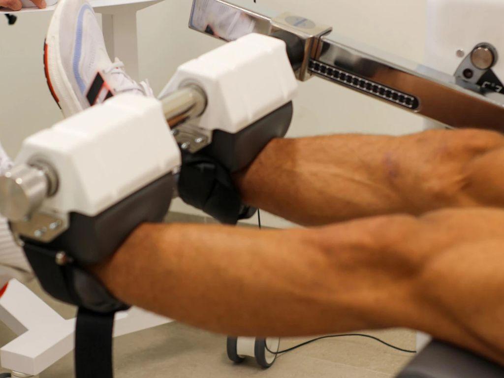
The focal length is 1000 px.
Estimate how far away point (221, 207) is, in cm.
137.0
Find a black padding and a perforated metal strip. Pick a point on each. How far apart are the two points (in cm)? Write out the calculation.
Black padding: pixel (113, 223), depth ~ 109.9 cm
Perforated metal strip: pixel (363, 84), depth ~ 146.3 cm
Difference in the image plane ~ 36.7 cm
Depth difference = 146.3 - 109.9 = 36.4 cm
Straight-line distance = sqrt(difference in the image plane**2 + depth difference**2) = sqrt(36.7**2 + 36.4**2) = 51.7 cm
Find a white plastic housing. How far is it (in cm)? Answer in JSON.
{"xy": [105, 153], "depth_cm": 107.9}
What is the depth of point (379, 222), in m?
1.050
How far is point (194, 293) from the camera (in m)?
1.077
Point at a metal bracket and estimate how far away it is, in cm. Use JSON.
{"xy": [303, 35], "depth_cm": 147.0}
